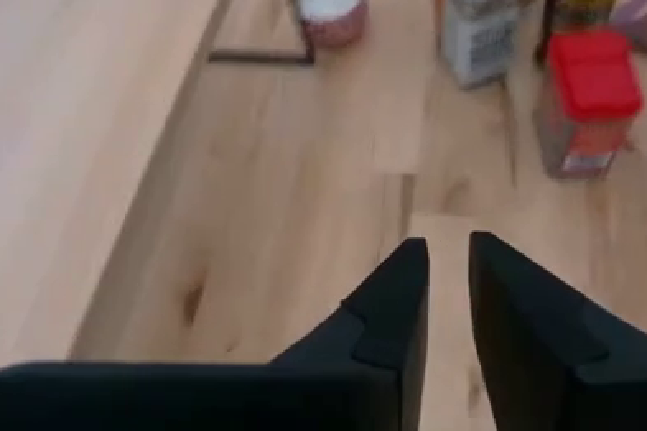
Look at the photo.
Q1. Give the along-axis distance from the fingertip plane to the white-lidded jar. In millimeters, please. Number only.
A1. 265

Q2. How much lateral travel brings the tool tip in line with the white-lidded jar? In millimeters, please. Number only. Count left as positive.
A2. -37

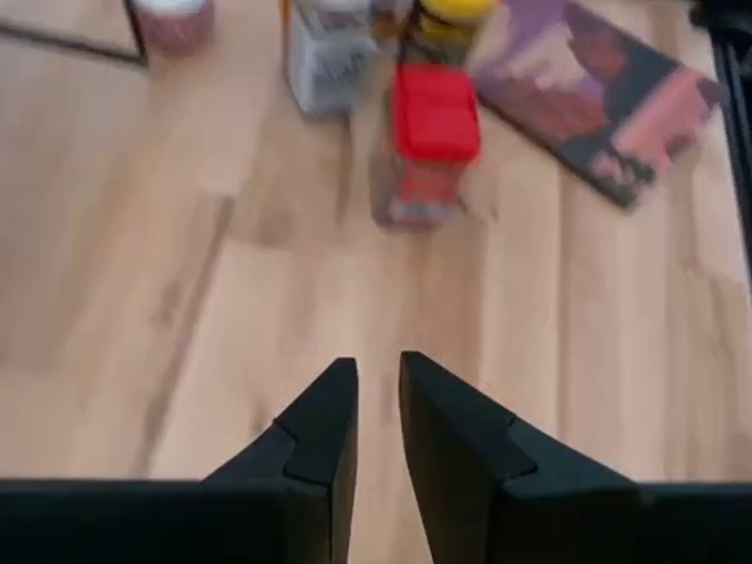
Q3. Give the along-axis distance from the fingertip plane to the small white-lidded jar at x=185, y=31. In millimeters, please. Number only.
A3. 319

Q4. How much lateral travel brings the tool tip in line with the yellow-topped jar at x=454, y=26? In millimeters, please. Number only. Positive means left.
A4. -63

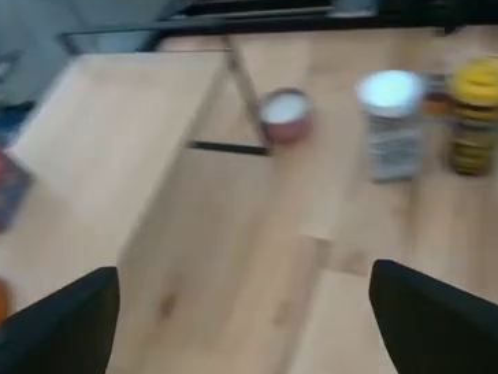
Q5. Give the along-axis distance from the fingertip plane to the yellow-lidded spice jar. In millimeters, please. Number only.
A5. 259

Q6. How much lateral travel brings the tool tip in line with the yellow-lidded spice jar? In millimeters, please. Number only. Count left as positive.
A6. -205

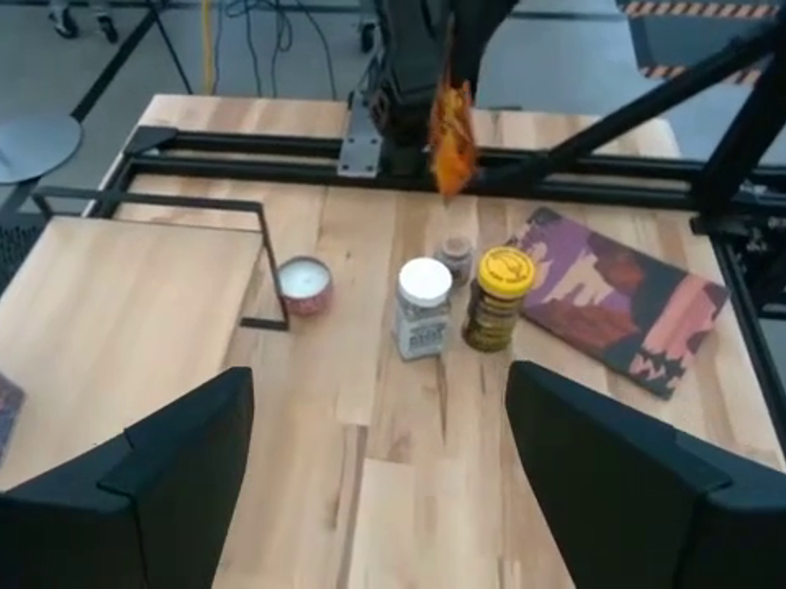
Q7. Give the along-axis distance from the fingertip plane to the yellow-lidded spice jar. In millimeters, please. Number only.
A7. 333

Q8. How much lateral travel brings the tool tip in line with the yellow-lidded spice jar? In millimeters, please. Number only. Use signs: + is left.
A8. -129

